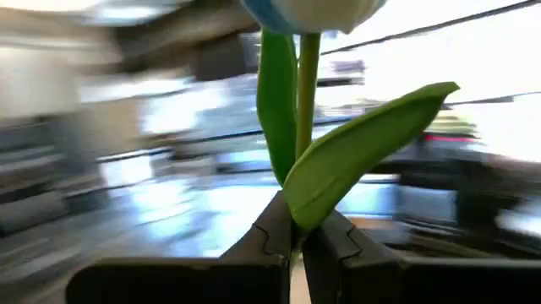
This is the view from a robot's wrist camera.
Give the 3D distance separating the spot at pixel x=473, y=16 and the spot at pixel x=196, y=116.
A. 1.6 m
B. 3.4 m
B
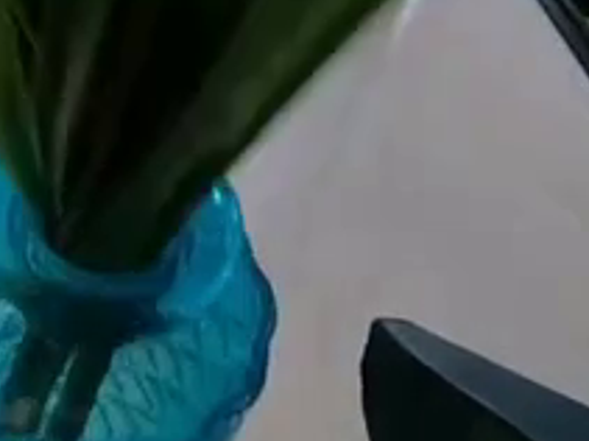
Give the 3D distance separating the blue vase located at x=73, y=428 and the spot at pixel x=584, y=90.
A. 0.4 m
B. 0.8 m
A
